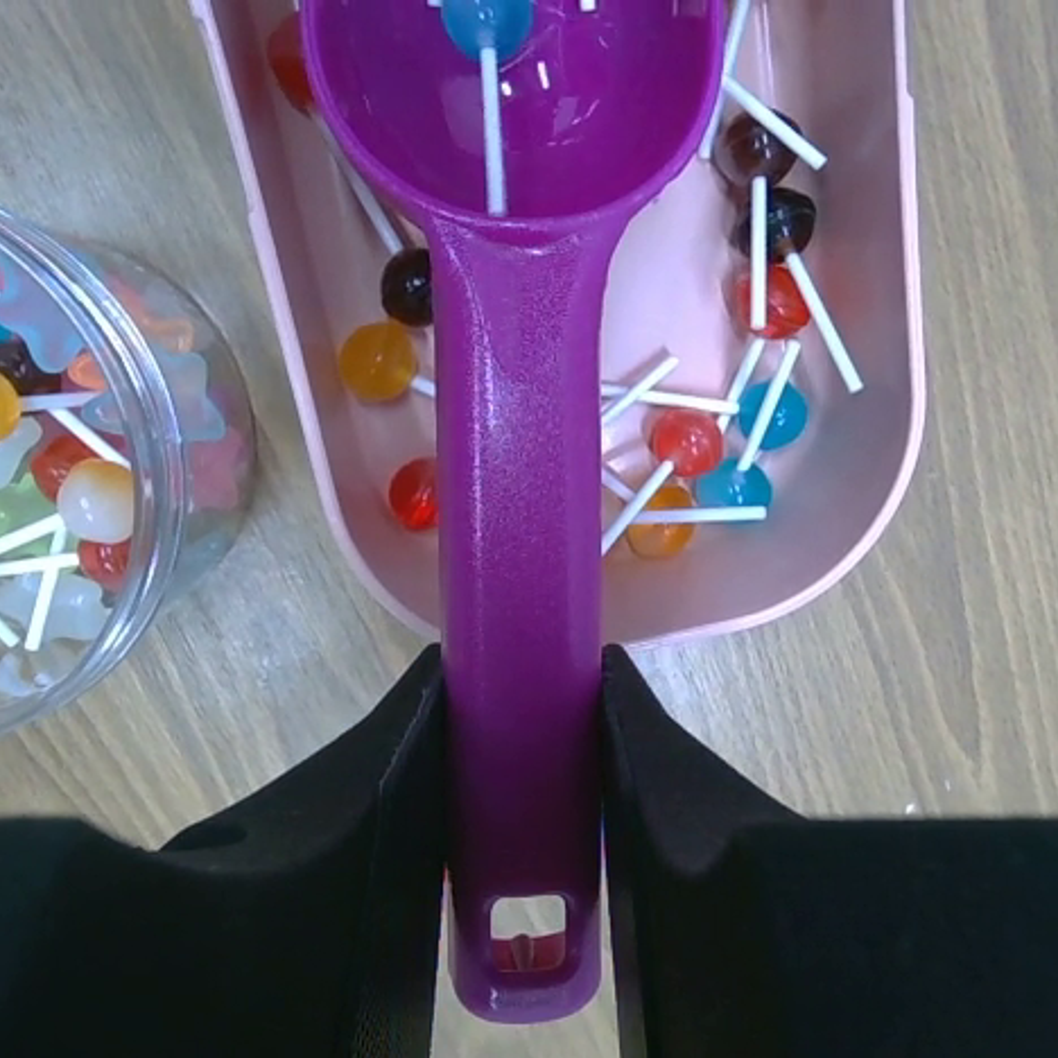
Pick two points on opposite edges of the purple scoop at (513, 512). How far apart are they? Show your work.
Physical size ≈ 14.9 cm
Edges: (513, 59), (513, 1020)
Apparent size = 1020 - 59 = 961 px
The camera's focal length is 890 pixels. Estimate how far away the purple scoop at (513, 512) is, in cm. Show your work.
Distance = focal length × physical size / apparent size = 890 × 14.9 / 961 = 13.8 cm
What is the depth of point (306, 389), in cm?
14.2
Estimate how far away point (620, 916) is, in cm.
8.9
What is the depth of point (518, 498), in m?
0.124
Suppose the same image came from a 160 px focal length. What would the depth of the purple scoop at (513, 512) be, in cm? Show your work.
Distance = focal length × physical size / apparent size = 160 × 14.9 / 961 = 2.5 cm
